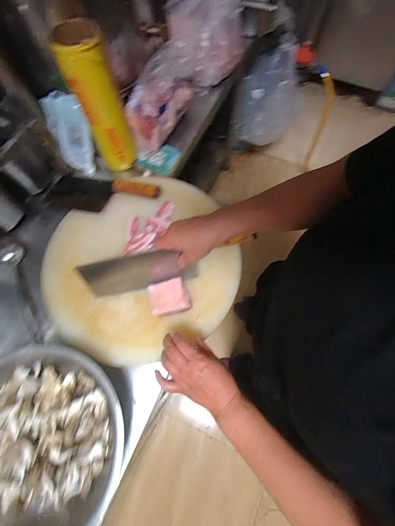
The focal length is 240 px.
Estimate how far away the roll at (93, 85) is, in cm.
51.8
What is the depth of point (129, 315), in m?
0.49
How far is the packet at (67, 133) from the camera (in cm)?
57.5
